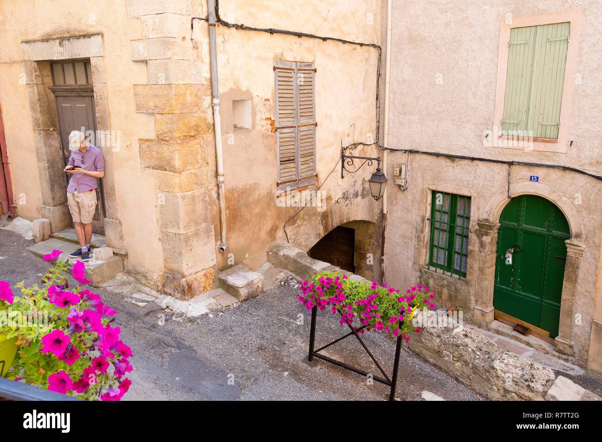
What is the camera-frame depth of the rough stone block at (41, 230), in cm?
739.5
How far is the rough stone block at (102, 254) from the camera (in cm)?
642.2
